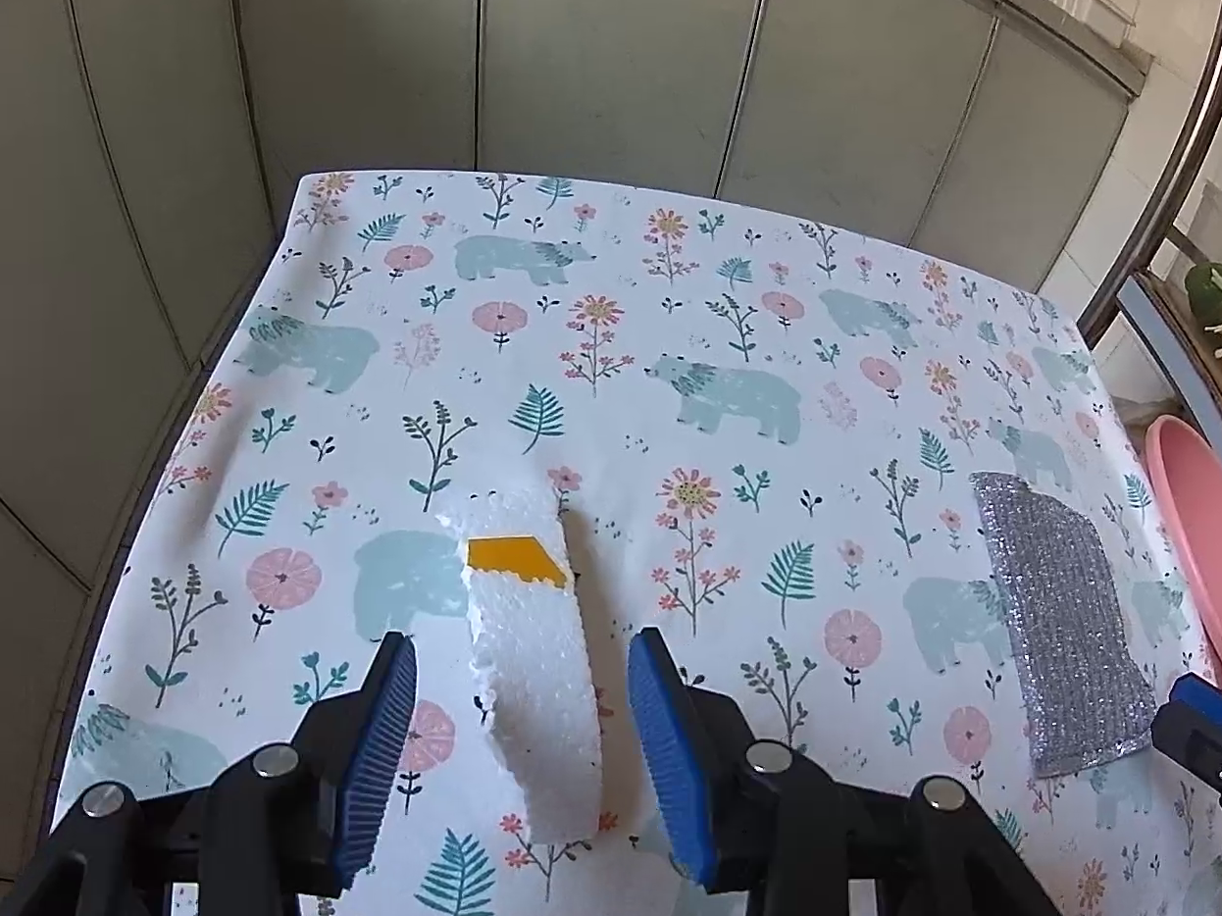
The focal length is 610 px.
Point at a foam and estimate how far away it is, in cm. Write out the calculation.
Location: (528, 636)
Edges: (475, 678), (586, 654)
Size in the image = sqrt((586 - 475)**2 + (678 - 654)**2) = 114 px
Actual size ~ 2.8 cm
Distance from the camera = focal length * actual size / size in the image = 610 * 2.8 / 114 = 15.0 cm
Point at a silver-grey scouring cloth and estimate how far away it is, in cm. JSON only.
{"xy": [1040, 538], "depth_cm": 19.3}
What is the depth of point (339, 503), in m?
0.186
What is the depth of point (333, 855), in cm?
6.5
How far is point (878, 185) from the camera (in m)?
0.797
